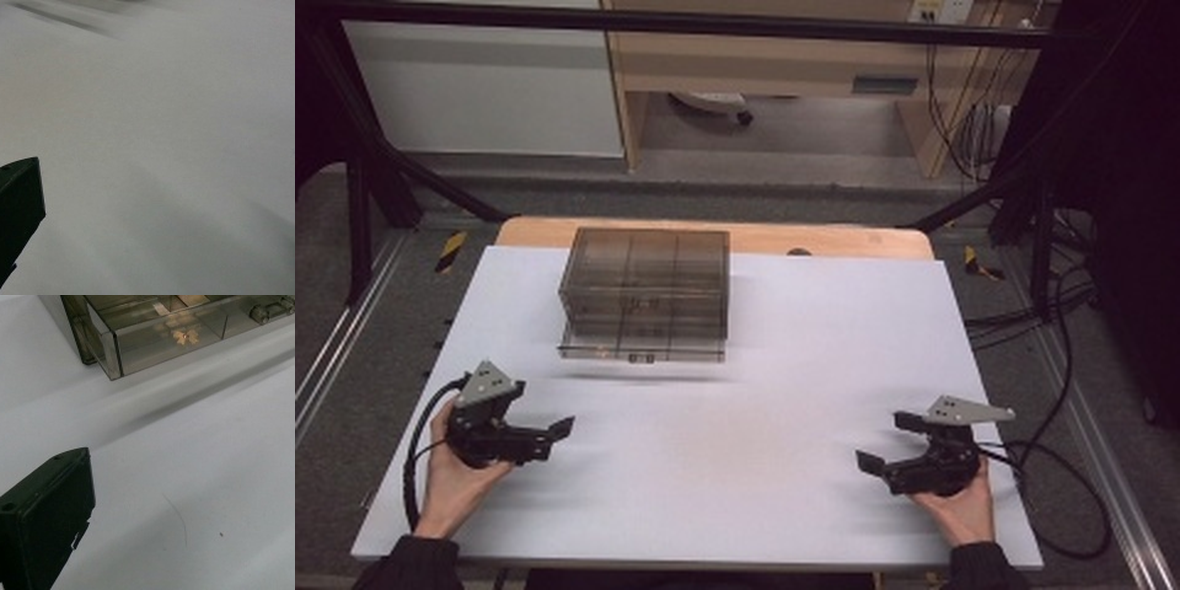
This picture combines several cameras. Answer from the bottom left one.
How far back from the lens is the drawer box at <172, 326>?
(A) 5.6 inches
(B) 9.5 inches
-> A
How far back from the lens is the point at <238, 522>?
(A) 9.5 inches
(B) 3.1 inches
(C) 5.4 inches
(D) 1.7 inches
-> C
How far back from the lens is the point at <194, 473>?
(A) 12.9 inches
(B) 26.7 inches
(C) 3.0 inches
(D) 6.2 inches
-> D
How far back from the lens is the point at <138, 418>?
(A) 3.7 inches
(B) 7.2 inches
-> B
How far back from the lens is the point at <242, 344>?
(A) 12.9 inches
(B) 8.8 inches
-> B
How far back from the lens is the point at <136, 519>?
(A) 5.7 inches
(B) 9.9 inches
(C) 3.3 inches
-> A
